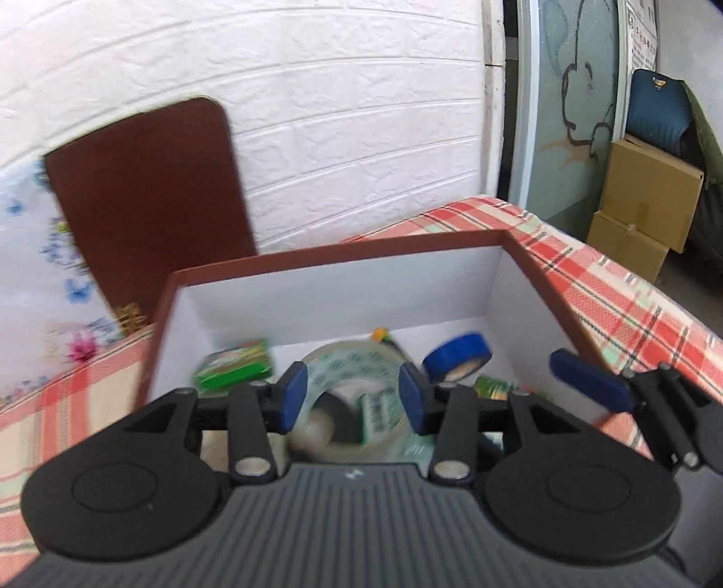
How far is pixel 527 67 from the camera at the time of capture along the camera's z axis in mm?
498

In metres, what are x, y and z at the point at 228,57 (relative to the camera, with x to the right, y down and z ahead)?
(-0.134, -0.254, 0.284)

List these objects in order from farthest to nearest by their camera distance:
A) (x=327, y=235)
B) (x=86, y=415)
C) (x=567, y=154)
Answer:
(x=567, y=154)
(x=327, y=235)
(x=86, y=415)

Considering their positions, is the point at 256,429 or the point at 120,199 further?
the point at 120,199

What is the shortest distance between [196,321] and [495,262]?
25.7 cm

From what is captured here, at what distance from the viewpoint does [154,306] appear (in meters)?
0.353

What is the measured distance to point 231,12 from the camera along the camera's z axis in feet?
0.833

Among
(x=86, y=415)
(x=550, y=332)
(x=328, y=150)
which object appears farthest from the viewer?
(x=328, y=150)

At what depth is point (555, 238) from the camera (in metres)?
0.421

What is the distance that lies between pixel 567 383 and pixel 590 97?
106.0 centimetres

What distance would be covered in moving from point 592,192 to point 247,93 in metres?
1.251

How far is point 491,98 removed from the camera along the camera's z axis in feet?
1.675

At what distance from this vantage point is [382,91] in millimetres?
411

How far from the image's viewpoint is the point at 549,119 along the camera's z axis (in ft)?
2.076

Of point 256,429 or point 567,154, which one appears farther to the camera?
point 567,154

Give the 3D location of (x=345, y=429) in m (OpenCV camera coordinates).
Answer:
(-0.005, 0.098, 0.226)

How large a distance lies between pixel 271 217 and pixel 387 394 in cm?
28.1

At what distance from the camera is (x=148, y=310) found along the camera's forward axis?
350 millimetres

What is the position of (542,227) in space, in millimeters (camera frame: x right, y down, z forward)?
(289, -97, 449)

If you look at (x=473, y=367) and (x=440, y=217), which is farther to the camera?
(x=440, y=217)

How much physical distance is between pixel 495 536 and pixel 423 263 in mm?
242

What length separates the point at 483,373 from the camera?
0.269m

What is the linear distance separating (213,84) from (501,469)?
1.291 ft
